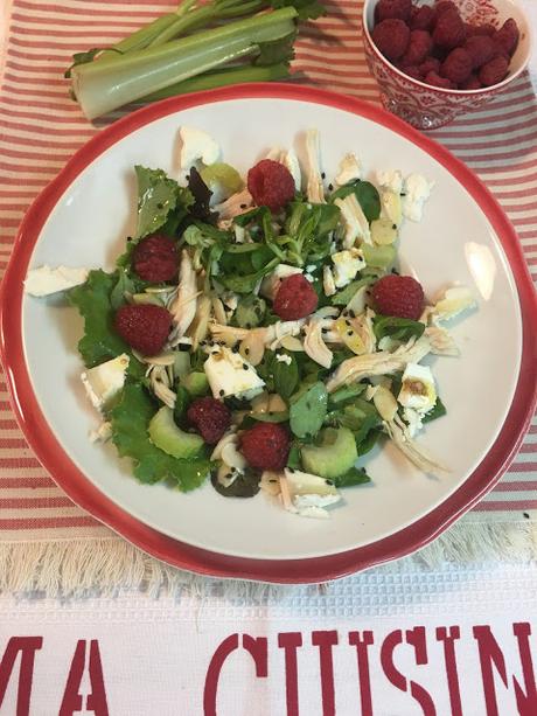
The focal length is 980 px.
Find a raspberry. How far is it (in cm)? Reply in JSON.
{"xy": [144, 327], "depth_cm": 47.5}
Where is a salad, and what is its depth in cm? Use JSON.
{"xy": [263, 327], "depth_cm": 49.5}
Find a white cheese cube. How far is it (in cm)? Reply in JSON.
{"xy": [53, 279], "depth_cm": 47.6}
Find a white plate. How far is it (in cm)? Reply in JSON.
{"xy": [422, 255], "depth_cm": 51.8}
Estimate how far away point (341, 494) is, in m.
0.470
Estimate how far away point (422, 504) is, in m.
0.462
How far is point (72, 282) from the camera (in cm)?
47.8
